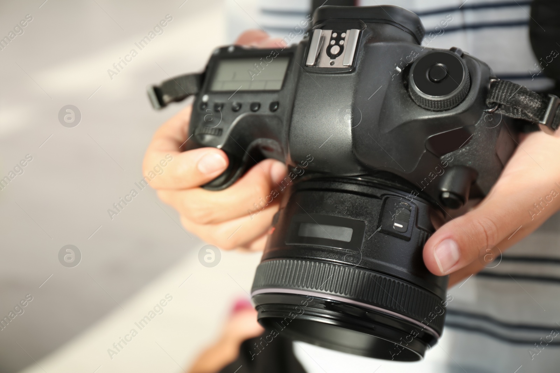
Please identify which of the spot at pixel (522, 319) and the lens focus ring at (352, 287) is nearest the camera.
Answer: lens focus ring at (352, 287)
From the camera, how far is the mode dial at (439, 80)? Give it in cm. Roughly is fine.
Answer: 28
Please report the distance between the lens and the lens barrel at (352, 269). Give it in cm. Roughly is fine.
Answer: 28
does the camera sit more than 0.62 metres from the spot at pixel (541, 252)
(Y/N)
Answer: N
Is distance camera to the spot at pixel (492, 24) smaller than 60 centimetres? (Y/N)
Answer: Y
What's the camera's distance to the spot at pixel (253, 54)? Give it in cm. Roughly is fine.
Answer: 34
